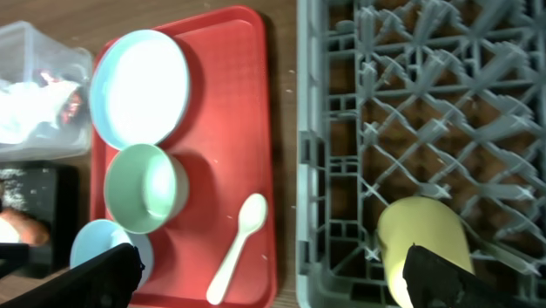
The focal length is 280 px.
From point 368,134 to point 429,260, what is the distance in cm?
18.6

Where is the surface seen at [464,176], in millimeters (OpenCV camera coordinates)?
(196, 23, 289)

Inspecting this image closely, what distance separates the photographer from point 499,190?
232 mm

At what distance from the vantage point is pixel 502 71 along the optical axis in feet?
0.79

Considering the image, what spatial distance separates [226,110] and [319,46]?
0.15 meters

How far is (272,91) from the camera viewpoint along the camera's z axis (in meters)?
0.37

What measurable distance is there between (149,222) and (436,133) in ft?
1.19

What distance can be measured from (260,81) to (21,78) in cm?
49.5

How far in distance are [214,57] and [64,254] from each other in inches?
15.16

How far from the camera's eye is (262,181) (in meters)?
0.36

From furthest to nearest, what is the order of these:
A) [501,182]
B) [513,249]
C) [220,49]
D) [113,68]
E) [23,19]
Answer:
[23,19]
[113,68]
[220,49]
[501,182]
[513,249]

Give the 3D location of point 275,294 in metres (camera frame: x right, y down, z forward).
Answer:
(0.003, 0.172, 0.345)

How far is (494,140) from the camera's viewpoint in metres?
0.28

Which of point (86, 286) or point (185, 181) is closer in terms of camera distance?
point (86, 286)

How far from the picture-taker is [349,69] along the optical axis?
339 mm

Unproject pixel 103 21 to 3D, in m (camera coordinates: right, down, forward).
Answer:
(-0.295, -0.230, 0.484)

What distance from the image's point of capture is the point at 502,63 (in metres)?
0.23

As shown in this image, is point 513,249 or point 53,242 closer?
point 513,249

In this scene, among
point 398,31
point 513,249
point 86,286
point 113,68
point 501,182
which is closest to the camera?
point 86,286

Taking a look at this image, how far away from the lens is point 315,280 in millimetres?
261

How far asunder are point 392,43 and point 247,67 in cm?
18.1

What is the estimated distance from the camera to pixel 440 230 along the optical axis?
8.90 inches
